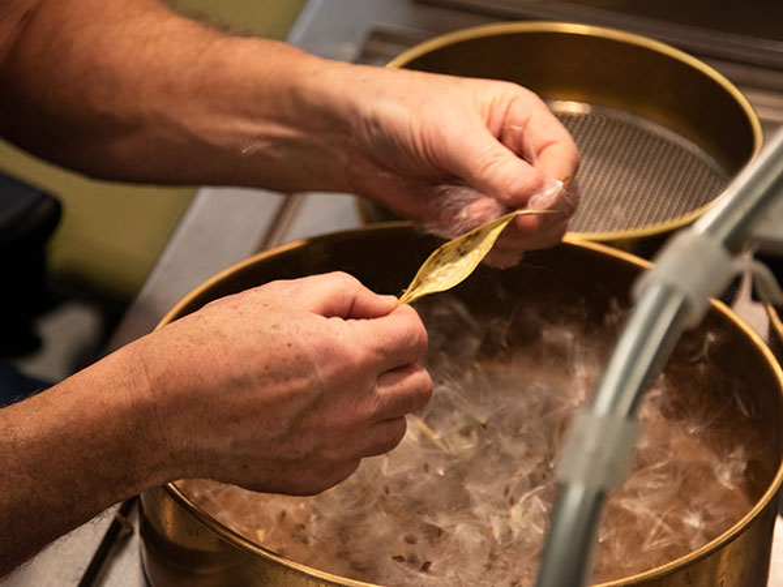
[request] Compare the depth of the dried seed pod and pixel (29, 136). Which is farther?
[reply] pixel (29, 136)
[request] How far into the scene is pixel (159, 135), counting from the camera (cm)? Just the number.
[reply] 87.2
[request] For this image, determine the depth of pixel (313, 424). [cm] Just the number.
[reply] 66.2
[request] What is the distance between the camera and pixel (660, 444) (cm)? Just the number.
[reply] 74.2
